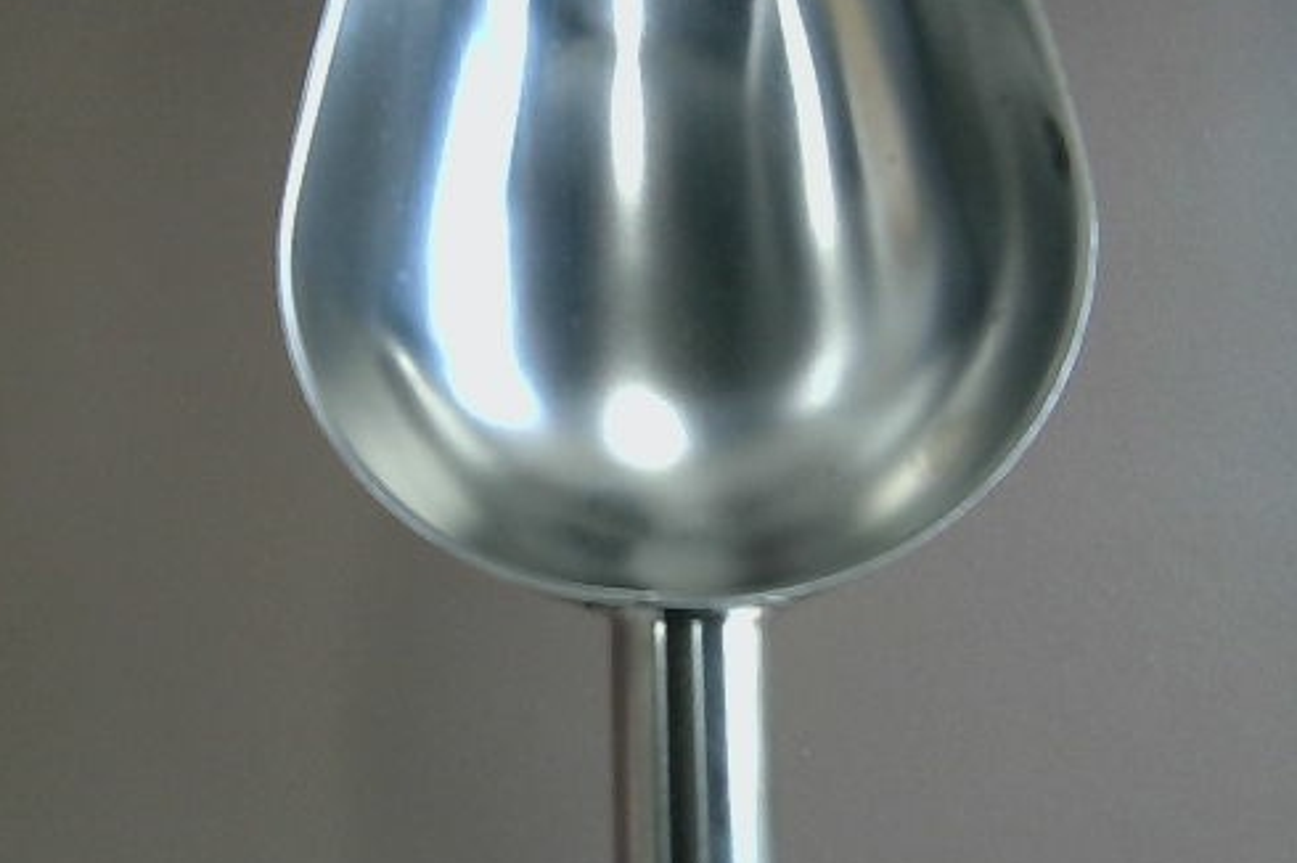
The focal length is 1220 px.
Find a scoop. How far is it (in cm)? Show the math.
Location: (684, 247)
Opposite edges: (316, 412), (1044, 412)
Apparent size = 1044 - 316 = 728 px
Real size ≈ 8.3 cm
Depth = focal length × real size / apparent size = 1220 × 8.3 / 728 = 13.9 cm
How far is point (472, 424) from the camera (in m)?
0.138
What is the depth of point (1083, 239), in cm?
14.9
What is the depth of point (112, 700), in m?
0.321
